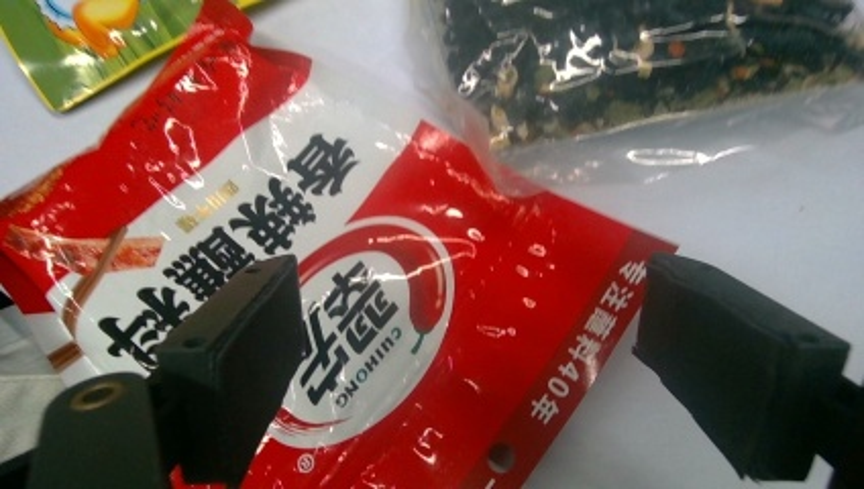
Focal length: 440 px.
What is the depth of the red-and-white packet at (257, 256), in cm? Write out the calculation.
True span ≈ 19.4 cm
Endpoints: (77, 157), (563, 424)
Span in pixels = sqrt((563 - 77)^2 + (424 - 157)^2) = 555 px
Distance from the camera = focal length * true span / span in pixels = 440 * 19.4 / 555 = 15.4 cm
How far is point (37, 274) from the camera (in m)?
0.149
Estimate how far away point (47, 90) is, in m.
0.204
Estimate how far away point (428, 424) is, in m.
0.141
